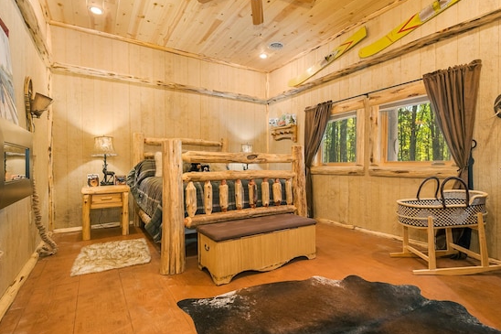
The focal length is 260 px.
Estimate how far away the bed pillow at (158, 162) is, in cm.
376.4
